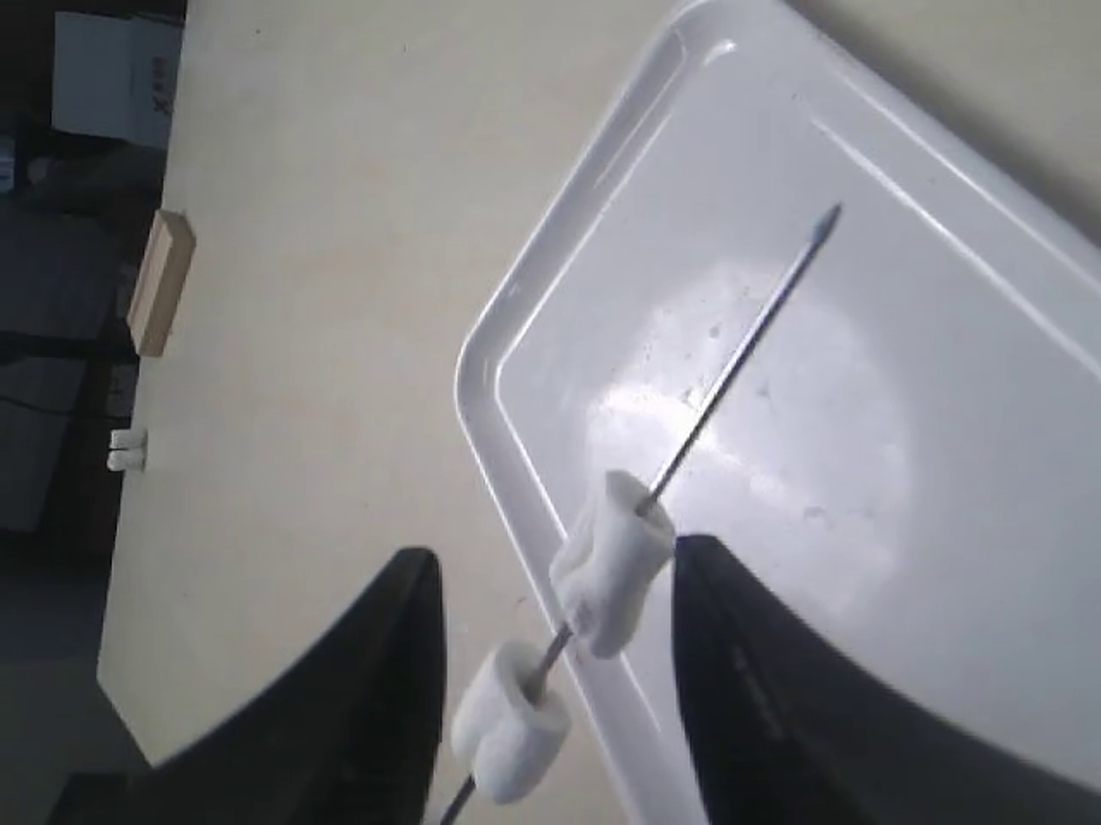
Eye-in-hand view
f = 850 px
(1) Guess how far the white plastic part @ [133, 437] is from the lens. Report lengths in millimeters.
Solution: 751
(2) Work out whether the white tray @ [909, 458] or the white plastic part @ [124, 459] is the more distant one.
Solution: white plastic part
